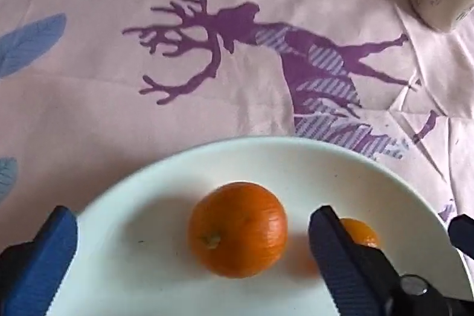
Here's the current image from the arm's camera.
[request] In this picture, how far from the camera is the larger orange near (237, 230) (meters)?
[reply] 0.154
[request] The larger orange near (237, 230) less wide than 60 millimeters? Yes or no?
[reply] Yes.
